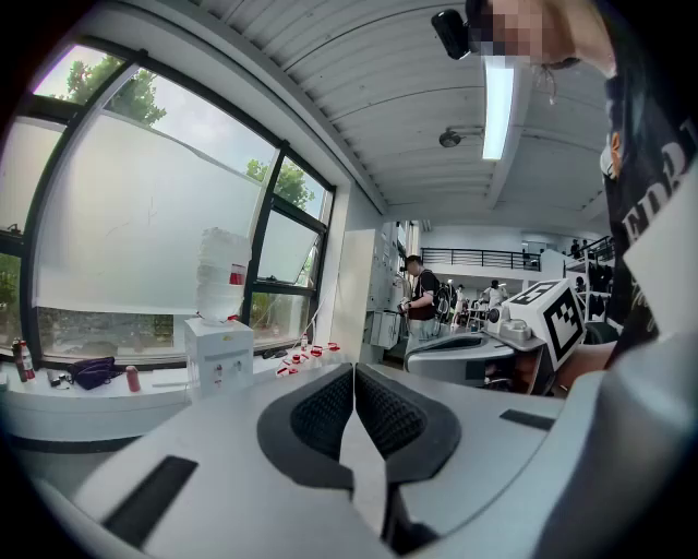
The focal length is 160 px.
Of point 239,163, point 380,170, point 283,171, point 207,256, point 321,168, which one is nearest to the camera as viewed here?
point 207,256

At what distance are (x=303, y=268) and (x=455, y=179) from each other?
252.9cm

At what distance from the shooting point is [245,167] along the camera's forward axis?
3.932ft

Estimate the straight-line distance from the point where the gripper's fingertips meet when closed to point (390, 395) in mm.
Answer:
39

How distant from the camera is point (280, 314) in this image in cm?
181.2

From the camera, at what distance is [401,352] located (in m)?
2.498

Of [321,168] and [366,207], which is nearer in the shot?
[321,168]

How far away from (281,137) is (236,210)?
984mm

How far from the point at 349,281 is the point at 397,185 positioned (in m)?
1.859

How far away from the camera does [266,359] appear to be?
54.13 inches

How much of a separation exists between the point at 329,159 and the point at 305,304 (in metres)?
1.834

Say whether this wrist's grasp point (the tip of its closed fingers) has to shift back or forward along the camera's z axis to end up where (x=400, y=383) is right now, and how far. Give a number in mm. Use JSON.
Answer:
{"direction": "back", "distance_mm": 30}

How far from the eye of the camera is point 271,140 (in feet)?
4.317

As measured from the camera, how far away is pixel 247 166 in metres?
1.205

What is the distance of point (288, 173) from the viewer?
1.617m

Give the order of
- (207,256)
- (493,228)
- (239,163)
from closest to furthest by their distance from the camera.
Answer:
(207,256) < (239,163) < (493,228)

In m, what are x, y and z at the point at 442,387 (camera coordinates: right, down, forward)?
(0.045, 0.053, 0.068)

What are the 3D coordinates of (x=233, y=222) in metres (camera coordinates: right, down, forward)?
(-1.022, -0.513, 1.202)

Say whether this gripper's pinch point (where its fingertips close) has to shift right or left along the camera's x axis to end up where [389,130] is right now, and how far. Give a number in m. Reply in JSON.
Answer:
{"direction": "right", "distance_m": 0.423}

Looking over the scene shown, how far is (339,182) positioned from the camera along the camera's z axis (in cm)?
214.2

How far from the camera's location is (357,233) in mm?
1942

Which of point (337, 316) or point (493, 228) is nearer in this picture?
point (337, 316)

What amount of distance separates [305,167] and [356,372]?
2295 mm

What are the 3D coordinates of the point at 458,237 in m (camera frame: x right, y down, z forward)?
(4.556, -1.882, 6.220)

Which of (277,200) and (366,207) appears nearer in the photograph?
(277,200)

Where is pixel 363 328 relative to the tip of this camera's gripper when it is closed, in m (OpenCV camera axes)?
(0.118, 0.457, 1.644)

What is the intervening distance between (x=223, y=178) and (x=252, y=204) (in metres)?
0.356
